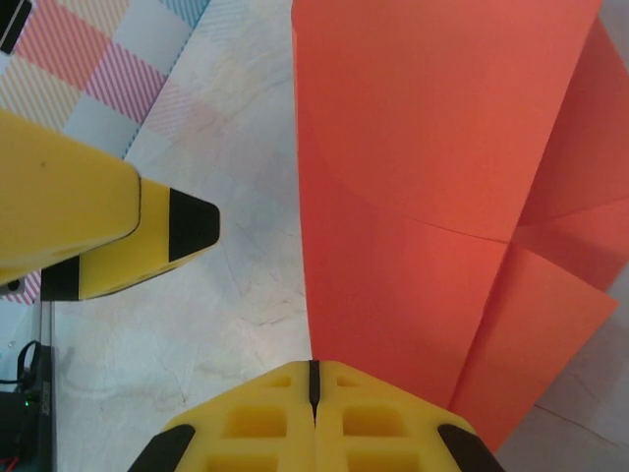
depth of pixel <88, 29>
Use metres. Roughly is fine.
Estimated at 0.53 m.
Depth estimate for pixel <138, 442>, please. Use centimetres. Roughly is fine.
Close to 23 cm.
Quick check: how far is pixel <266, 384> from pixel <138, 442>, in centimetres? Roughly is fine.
Estimated: 21 cm.
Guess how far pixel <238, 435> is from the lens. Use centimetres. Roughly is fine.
About 7 cm.
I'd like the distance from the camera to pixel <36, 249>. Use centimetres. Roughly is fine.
The depth is 7 cm.
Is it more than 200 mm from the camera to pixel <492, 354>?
no
